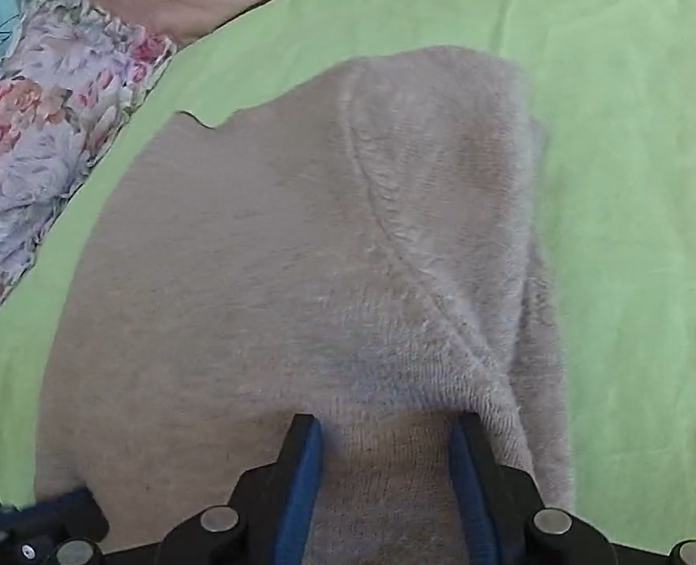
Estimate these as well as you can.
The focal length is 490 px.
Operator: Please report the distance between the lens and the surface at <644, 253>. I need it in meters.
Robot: 0.146
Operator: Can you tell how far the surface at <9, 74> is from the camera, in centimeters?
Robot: 46.9
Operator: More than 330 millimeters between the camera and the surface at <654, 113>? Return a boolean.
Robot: False
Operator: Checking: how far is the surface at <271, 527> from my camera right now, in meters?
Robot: 0.079
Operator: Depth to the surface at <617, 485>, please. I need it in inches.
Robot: 4.3
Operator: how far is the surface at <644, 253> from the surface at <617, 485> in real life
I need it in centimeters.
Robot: 8.1
